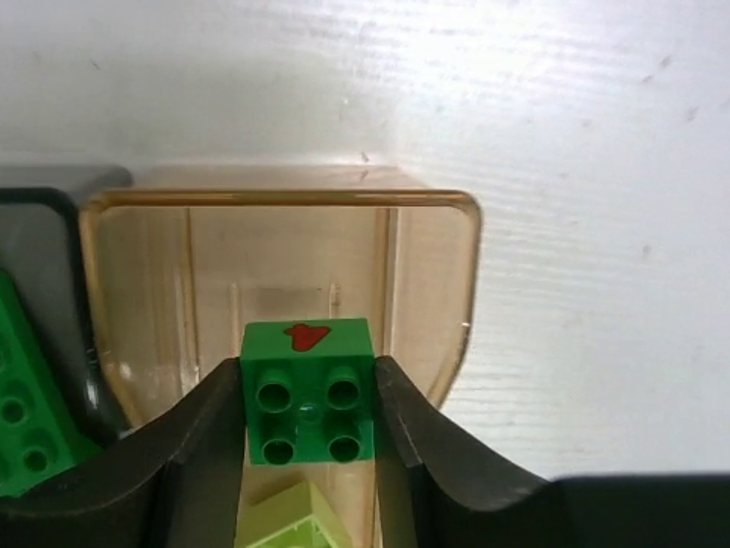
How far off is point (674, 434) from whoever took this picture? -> The camera is 0.228 meters from point (674, 434).
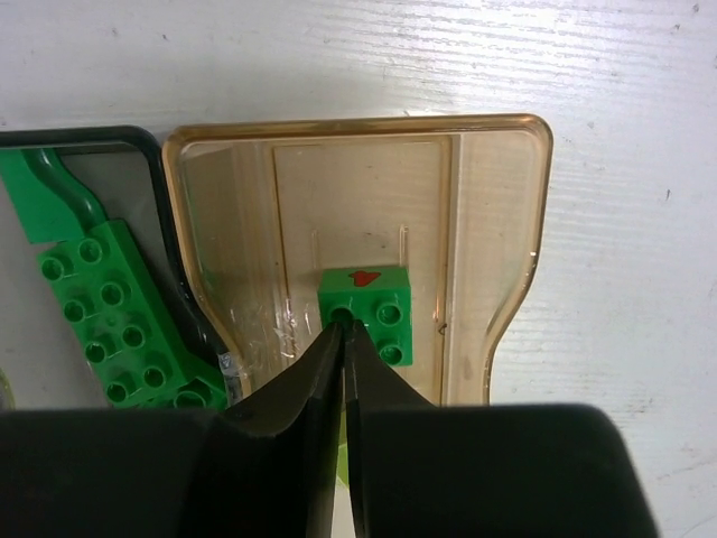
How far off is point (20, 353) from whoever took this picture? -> The camera is 0.184 meters from point (20, 353).
